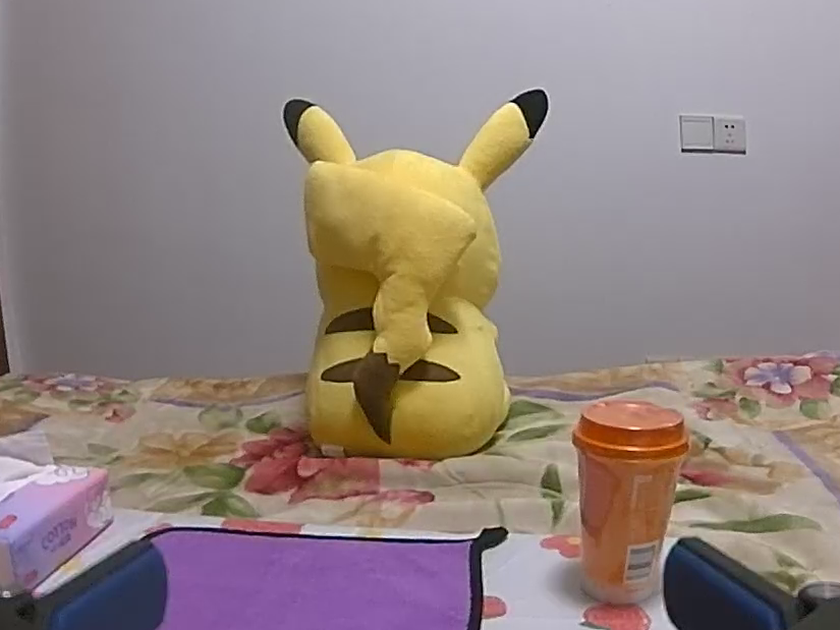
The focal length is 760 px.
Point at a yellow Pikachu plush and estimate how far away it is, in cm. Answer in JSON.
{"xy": [406, 379], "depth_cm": 82.4}
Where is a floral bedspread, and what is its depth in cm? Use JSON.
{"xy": [797, 480], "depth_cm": 72.7}
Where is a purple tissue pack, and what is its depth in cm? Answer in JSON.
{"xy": [5, 549], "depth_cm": 49.4}
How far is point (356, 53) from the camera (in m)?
1.729
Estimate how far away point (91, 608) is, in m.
0.100
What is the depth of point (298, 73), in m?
1.754
